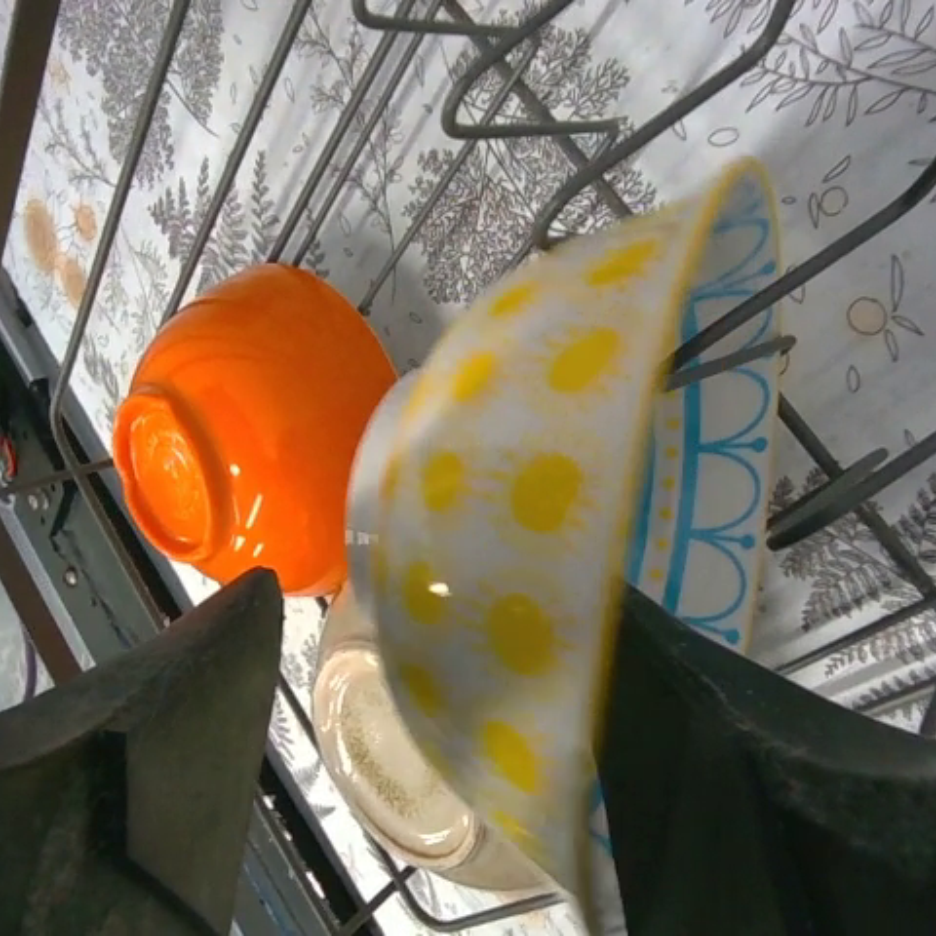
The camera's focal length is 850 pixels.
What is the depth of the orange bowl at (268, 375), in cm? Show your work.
Actual size: about 10.0 cm
Edges: (210, 577), (289, 267)
Apparent size = sqrt((289 - 210)^2 + (577 - 267)^2) = 320 px
Depth = focal length * actual size / apparent size = 850 * 10.0 / 320 = 26.6 cm
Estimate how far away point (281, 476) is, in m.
0.24
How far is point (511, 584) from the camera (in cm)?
11.3
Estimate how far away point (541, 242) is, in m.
0.24
